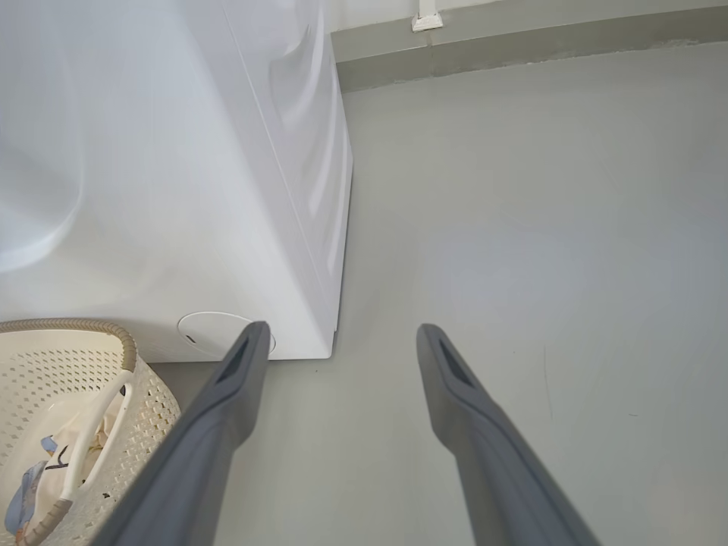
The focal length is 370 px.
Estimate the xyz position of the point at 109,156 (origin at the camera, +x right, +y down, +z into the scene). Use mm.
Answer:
(-160, -74, 217)

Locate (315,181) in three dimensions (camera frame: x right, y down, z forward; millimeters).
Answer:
(-52, -99, 397)

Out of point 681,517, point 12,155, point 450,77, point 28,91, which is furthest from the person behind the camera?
point 450,77

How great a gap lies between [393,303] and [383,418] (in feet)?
0.482

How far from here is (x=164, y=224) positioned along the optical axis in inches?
10.31

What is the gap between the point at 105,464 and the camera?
279 millimetres

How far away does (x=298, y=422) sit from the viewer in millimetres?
401

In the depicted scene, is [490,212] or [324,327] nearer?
[324,327]

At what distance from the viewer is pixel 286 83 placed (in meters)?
0.305

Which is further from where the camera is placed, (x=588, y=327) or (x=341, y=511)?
(x=588, y=327)

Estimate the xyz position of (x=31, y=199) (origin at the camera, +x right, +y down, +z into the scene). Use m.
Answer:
(-0.266, -0.060, 0.267)

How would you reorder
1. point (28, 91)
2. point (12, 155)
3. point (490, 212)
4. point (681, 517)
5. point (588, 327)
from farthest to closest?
point (490, 212) → point (588, 327) → point (681, 517) → point (12, 155) → point (28, 91)

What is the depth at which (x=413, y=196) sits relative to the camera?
0.611 meters

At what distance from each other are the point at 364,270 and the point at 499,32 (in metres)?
0.645

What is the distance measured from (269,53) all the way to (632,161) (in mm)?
574

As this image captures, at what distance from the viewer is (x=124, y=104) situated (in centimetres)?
19.2

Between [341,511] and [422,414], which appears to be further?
[422,414]

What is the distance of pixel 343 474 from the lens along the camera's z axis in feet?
1.183

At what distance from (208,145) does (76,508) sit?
28.8cm

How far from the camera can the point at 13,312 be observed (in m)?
0.366

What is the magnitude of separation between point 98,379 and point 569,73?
3.241 ft

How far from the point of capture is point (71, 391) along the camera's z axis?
17.92 inches

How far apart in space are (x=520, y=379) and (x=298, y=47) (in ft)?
1.320
